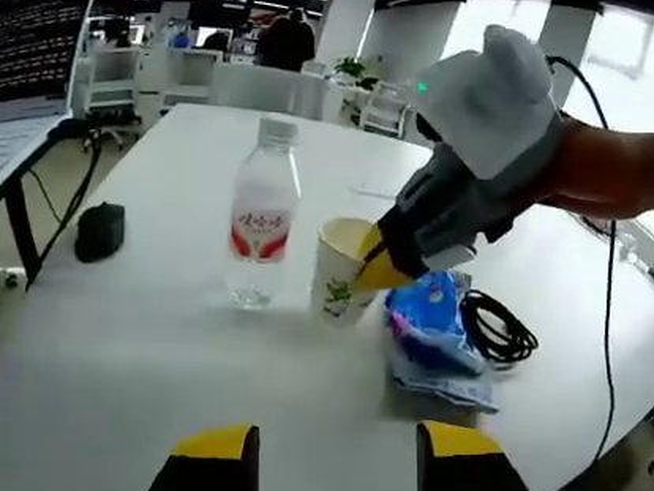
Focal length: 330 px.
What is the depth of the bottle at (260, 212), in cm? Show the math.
Physical span ≈ 4.5 cm
Opposite edges: (233, 209), (291, 217)
Span in pixels = √((291 - 233)² + (217 - 209)²) = 59 px
Depth = focal length × physical span / span in pixels = 330 × 4.5 / 59 = 25.2 cm
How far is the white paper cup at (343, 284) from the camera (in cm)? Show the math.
Physical span ≈ 9.3 cm
Opposite edges: (340, 324), (350, 217)
Span in pixels = √((350 - 340)² + (324 - 217)²) = 107 px
Depth = focal length × physical span / span in pixels = 330 × 9.3 / 107 = 28.7 cm
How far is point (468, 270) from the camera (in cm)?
49.3
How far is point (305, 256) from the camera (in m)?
0.398
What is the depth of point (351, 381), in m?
0.274
